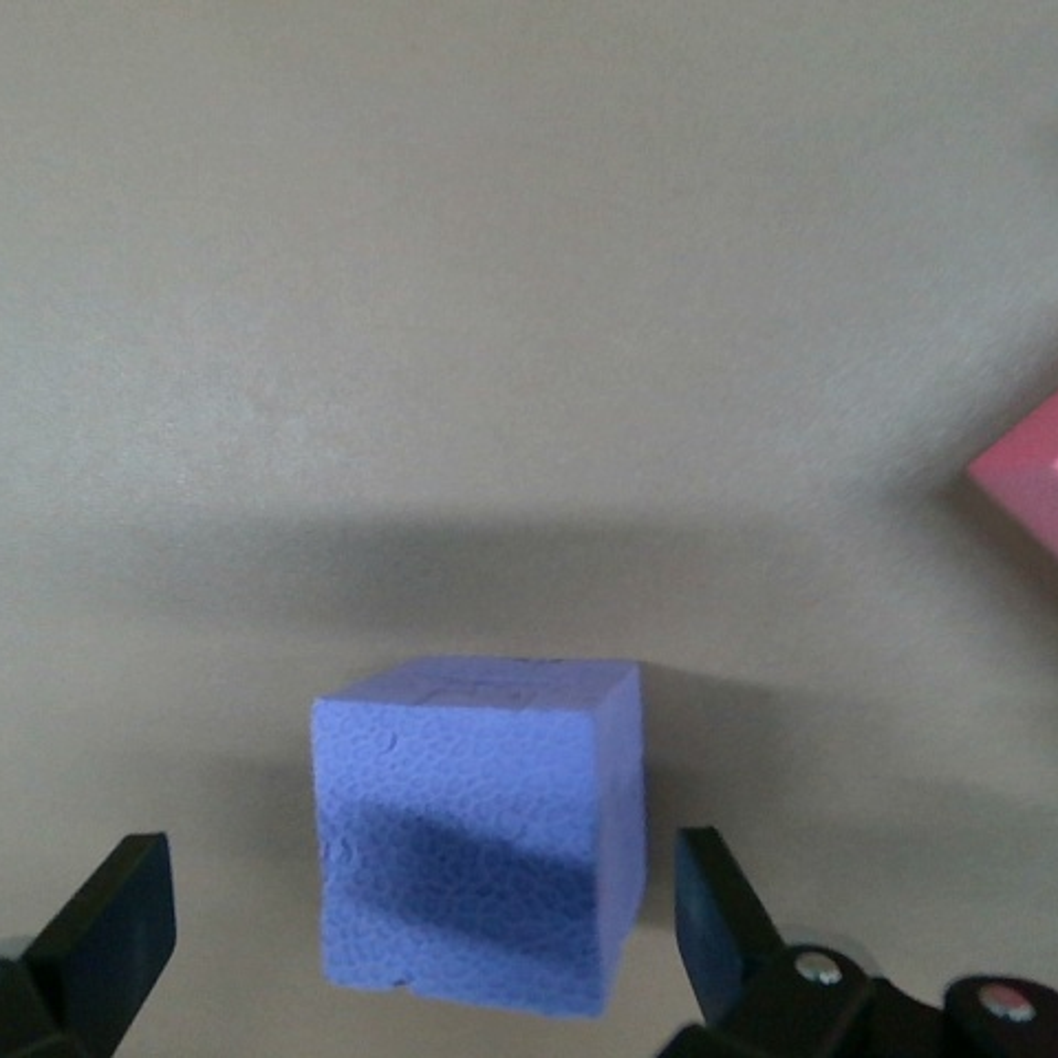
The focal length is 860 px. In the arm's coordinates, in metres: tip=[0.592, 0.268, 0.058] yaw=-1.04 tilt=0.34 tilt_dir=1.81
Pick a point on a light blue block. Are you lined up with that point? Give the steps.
Light blue block: pixel (479, 781)
Going straight down, the gripper lands at: (425, 842)
Error right in the image ≈ 0.011 m
Error up in the image ≈ 0.013 m
Image right, in the arm's axes = (cos(yaw), sin(yaw)) = (cos(-1.04), sin(-1.04)) = (0.506, -0.862)
Image up, in the arm's axes = (-sin(yaw), cos(yaw)) = (0.862, 0.506)
Move = error right · image right + error up · image up = 0.011 · (0.506, -0.862) + 0.013 · (0.862, 0.506) = (0.017, -0.003) m
Goal = tip + move = (0.592, 0.268) + (0.017, -0.003) = (0.609, 0.265) m
Length of the move = √(0.017² + (-0.003)²) = 0.017 m
Lined up (within 0.02 m)? 0.017 < 0.02, so yes
